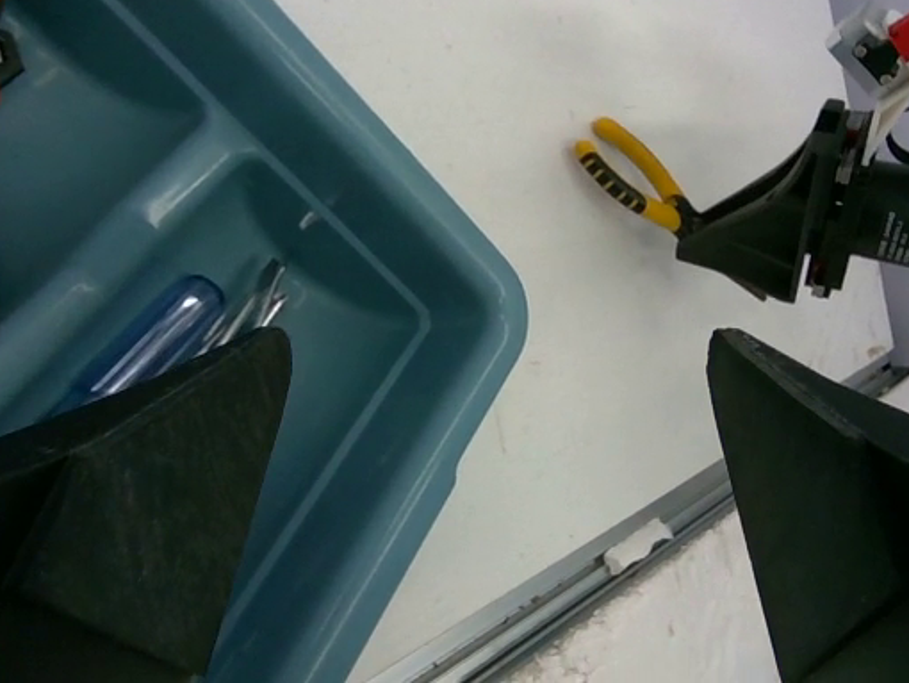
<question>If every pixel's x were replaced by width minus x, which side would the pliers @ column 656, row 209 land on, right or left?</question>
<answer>left</answer>
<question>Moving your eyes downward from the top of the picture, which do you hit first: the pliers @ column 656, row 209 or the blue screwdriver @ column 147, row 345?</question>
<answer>the pliers</answer>
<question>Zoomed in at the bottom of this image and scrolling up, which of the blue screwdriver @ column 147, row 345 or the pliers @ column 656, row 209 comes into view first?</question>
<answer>the blue screwdriver</answer>
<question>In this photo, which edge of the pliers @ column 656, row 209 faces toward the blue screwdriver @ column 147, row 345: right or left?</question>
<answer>left</answer>
